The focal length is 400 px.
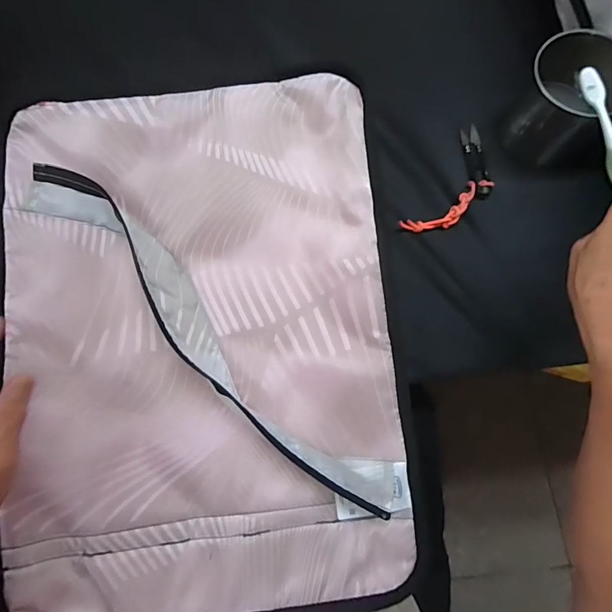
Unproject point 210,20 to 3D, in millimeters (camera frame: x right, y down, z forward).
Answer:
(-132, -394, 550)

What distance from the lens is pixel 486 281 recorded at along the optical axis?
1.448ft

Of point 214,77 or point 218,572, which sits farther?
point 214,77

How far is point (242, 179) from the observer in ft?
1.300

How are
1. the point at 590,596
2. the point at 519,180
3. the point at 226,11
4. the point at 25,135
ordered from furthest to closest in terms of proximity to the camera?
the point at 226,11 > the point at 519,180 > the point at 25,135 > the point at 590,596

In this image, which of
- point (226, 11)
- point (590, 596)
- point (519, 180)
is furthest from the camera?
point (226, 11)

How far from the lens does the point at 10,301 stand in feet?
1.139

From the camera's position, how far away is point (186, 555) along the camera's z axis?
0.353m

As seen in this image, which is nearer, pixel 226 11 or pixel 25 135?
pixel 25 135

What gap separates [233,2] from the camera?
55.3 cm

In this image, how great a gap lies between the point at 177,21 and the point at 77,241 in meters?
0.356

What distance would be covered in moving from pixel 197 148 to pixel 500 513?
3.625 ft

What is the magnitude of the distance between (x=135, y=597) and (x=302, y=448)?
0.616 feet

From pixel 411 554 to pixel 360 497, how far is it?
0.078m

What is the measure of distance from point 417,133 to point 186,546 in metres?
0.511

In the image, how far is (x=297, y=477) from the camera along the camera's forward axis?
37.7 cm

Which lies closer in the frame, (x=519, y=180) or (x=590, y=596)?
(x=590, y=596)

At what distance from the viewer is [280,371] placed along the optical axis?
1.295ft

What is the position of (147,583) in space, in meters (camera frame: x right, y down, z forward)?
(-0.136, 0.238, 0.338)

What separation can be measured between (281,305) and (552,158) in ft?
1.197

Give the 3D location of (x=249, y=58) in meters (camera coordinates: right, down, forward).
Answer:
(-0.084, -0.366, 0.592)

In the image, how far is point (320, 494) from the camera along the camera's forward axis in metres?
0.374

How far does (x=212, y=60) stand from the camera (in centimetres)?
57.1
